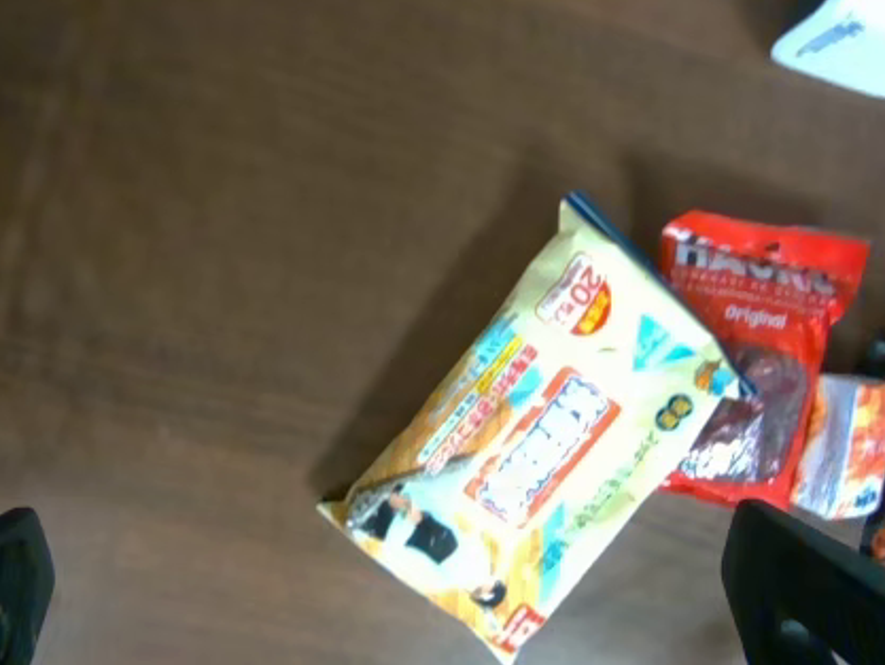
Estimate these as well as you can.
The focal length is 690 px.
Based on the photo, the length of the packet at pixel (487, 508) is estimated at 19.7 cm.
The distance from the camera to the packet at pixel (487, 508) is 34.8 cm.
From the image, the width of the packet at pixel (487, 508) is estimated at 11.5 cm.
